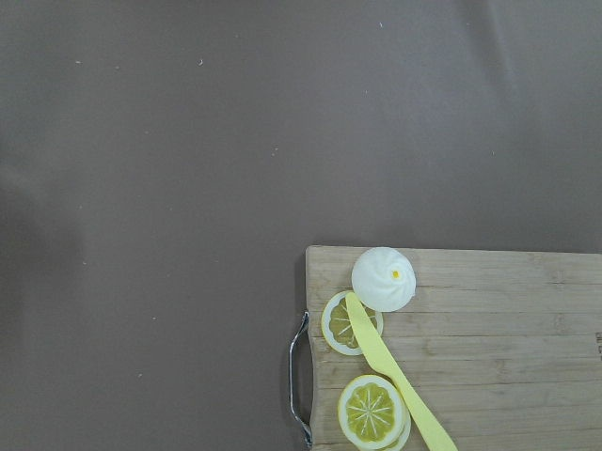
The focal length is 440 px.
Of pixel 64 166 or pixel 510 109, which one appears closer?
pixel 64 166

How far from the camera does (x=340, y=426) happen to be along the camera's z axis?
0.38 m

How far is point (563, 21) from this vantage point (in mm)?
576

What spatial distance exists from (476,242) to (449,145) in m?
0.11

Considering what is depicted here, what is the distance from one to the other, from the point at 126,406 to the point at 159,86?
0.31 meters

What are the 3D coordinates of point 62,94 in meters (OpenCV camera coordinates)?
(-0.234, -0.131, 0.428)

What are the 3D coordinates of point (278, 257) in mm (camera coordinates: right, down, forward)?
(-22, 29, 423)

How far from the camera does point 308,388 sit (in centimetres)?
39.7

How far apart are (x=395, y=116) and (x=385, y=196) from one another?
0.10 meters

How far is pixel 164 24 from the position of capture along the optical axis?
0.47 m

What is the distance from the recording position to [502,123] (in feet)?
1.68

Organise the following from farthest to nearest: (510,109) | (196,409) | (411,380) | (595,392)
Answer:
(510,109), (595,392), (411,380), (196,409)

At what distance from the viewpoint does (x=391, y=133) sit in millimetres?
482

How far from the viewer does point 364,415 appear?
37.0cm

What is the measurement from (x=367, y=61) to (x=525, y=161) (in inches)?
8.48

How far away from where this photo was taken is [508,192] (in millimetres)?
489

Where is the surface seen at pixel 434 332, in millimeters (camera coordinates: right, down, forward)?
(128, 100, 421)

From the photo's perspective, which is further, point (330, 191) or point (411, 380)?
point (330, 191)

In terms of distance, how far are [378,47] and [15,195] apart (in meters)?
0.41

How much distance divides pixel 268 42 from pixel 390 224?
0.793 feet

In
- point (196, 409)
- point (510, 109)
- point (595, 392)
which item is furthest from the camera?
point (510, 109)

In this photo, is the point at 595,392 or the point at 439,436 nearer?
the point at 439,436

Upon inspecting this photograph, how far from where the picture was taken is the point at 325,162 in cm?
45.9
